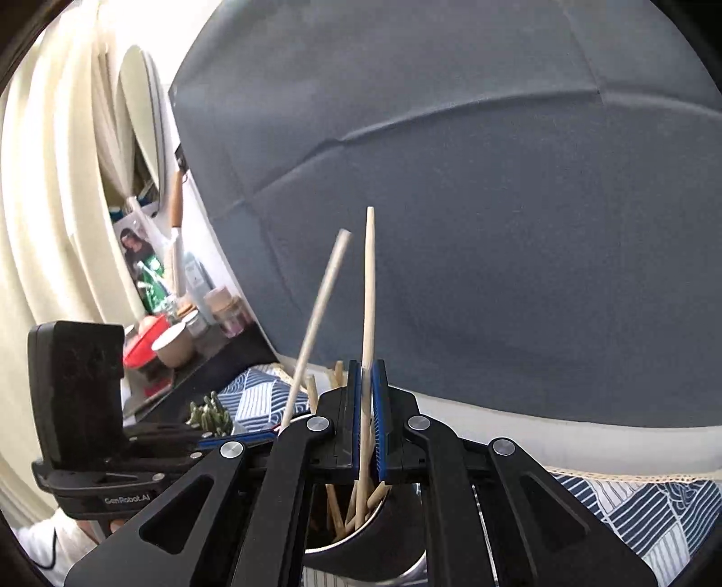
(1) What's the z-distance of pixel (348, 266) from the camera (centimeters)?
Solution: ~29.7 centimetres.
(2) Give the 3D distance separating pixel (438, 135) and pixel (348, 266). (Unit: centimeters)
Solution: ~16.8 centimetres.
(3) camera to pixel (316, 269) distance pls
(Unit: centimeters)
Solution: ~33.5 centimetres.
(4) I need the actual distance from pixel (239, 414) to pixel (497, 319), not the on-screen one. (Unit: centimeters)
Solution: ~43.4 centimetres.
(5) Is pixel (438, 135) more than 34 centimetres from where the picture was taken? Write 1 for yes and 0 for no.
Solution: 0
